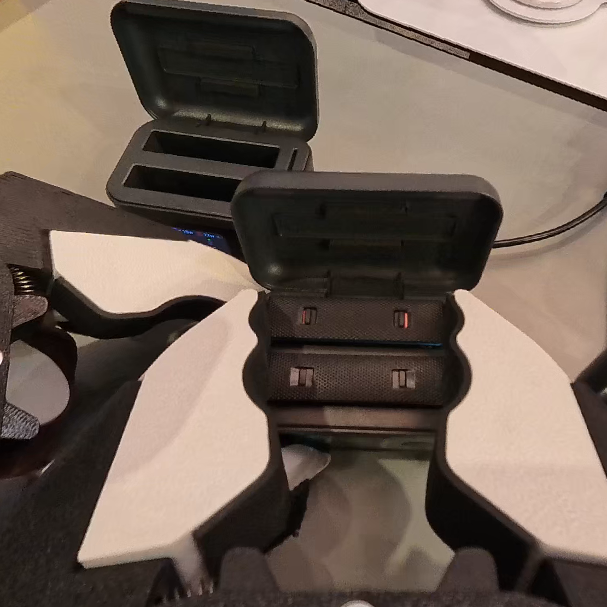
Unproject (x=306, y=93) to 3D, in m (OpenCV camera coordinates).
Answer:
(0.004, -0.084, 0.183)

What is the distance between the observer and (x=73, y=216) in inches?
5.44

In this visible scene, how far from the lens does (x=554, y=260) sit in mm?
204

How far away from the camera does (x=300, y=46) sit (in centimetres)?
16.6

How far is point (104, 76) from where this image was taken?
298 mm

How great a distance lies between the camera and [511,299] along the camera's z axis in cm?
19.7

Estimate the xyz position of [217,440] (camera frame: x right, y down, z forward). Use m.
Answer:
(-0.014, 0.024, 0.079)

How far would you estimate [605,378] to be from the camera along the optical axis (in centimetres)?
11.0

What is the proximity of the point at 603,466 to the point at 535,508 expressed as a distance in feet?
0.052

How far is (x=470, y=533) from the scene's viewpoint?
0.214 ft

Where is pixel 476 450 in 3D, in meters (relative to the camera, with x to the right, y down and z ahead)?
(0.030, 0.025, 0.071)

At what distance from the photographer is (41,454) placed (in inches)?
4.67

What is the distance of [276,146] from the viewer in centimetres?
18.7
